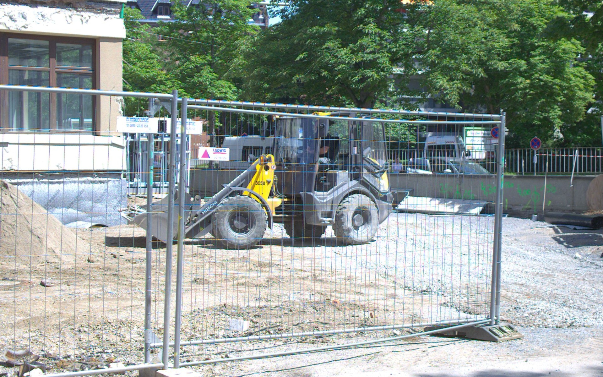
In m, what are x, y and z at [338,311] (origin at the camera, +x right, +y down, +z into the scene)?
(0.40, 1.32, 11.24)

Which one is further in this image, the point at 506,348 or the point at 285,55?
the point at 285,55

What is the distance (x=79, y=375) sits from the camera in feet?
25.9

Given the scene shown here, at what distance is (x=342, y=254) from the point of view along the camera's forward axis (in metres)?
18.2

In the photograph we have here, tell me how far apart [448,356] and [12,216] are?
9.43 meters

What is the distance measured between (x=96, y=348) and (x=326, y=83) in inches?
1292

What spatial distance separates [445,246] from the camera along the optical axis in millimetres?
19667

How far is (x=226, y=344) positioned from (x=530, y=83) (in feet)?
153

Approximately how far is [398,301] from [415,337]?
2.99m

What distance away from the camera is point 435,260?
17317mm

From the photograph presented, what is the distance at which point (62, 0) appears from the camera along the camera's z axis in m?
27.7

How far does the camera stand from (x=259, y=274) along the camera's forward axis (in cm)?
1542

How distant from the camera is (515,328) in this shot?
10681mm

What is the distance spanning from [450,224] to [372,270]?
9.85 m

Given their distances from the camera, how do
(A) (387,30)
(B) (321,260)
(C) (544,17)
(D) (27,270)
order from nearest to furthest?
(D) (27,270) < (B) (321,260) < (A) (387,30) < (C) (544,17)

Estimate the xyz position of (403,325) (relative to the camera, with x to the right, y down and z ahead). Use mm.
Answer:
(996, 1347, 10326)

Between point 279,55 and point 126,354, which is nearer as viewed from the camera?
point 126,354

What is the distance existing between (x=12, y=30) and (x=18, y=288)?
15.6 meters

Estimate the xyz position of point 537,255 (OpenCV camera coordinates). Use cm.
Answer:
(399, 118, 1803)

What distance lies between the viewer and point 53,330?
9851mm

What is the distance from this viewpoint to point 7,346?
8973 millimetres

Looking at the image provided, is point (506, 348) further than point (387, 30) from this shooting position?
No

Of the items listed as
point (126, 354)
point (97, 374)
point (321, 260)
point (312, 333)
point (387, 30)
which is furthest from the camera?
point (387, 30)
